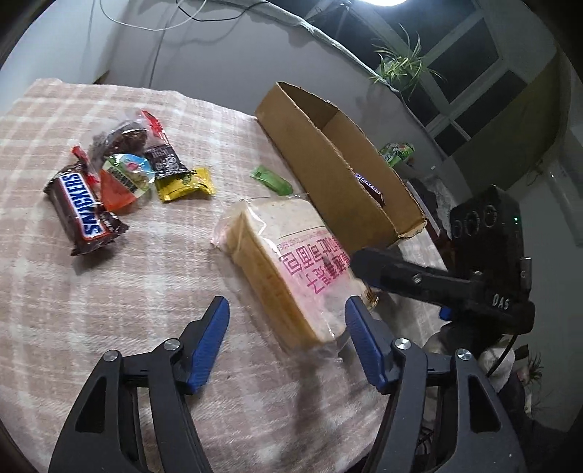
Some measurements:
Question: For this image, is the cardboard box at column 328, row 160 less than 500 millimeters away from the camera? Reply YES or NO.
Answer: YES

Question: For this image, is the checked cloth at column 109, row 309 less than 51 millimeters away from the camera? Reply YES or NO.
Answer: NO

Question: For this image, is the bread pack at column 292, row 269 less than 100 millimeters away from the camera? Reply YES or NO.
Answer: NO

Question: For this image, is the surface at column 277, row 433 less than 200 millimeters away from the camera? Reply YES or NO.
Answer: YES

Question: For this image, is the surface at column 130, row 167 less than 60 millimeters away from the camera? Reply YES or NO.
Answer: NO

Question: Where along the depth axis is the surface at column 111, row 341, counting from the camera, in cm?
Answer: 8 centimeters, roughly.

